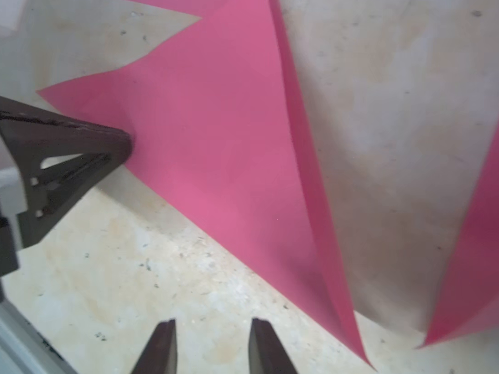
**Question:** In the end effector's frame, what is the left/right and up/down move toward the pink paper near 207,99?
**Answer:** Left 0.6 centimetres, up 3.1 centimetres.

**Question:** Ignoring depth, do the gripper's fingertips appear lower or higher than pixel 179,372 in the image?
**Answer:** Higher.

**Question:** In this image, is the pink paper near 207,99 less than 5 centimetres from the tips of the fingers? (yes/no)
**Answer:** No.

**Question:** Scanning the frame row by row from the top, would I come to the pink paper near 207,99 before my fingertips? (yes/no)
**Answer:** Yes.

